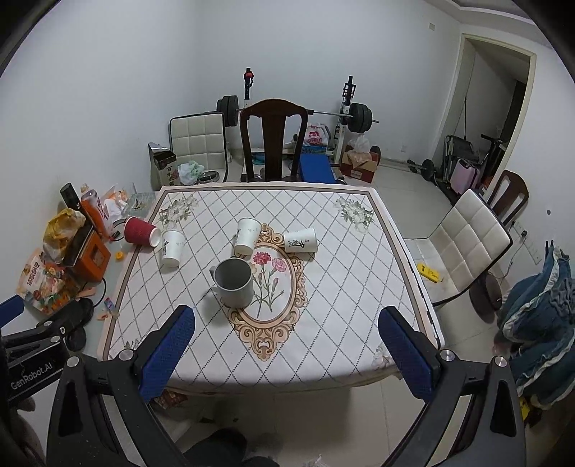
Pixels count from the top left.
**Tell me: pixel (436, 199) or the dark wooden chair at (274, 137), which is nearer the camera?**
Closer: the dark wooden chair at (274, 137)

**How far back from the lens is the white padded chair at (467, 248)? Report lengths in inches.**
33 inches or so.

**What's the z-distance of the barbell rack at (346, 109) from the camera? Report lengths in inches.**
Roughly 73 inches.

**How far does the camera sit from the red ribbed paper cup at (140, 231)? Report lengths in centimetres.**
The depth is 56 centimetres.

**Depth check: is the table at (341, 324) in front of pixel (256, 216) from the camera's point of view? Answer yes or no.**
yes

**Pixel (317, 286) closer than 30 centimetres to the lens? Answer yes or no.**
no

